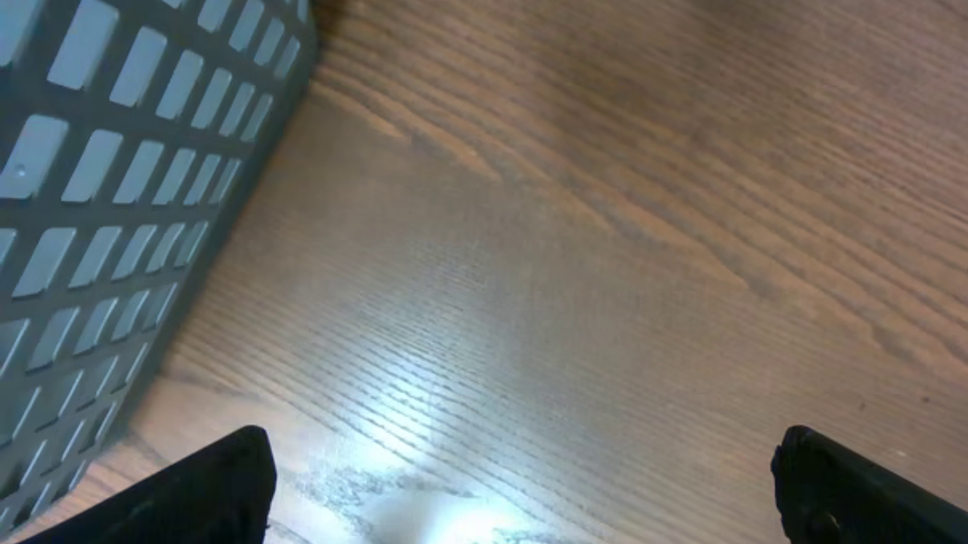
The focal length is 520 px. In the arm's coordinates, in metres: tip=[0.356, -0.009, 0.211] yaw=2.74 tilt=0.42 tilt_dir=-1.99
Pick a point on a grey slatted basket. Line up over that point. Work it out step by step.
Grey slatted basket: pixel (155, 71)
Going straight down, the gripper lands at: (512, 317)
Gap right in the picture ≈ -0.123 m
Gap up in the picture ≈ 0.099 m
Picture right, in the arm's axes = (cos(yaw), sin(yaw)) = (cos(2.74), sin(2.74)) = (-0.920, 0.391)
Picture up, in the arm's axes = (-sin(yaw), cos(yaw)) = (-0.391, -0.920)
Move = gap right × picture right + gap up × picture up = -0.123 × (-0.920, 0.391) + 0.099 × (-0.391, -0.920) = (0.074, -0.139) m
Goal = tip + move = (0.356, -0.009) + (0.074, -0.139) = (0.430, -0.148) m
Distance to move = √(0.074² + (-0.139)²) = 0.157 m
Already lined up (within 0.02 m)? 0.157 ≥ 0.02, so no
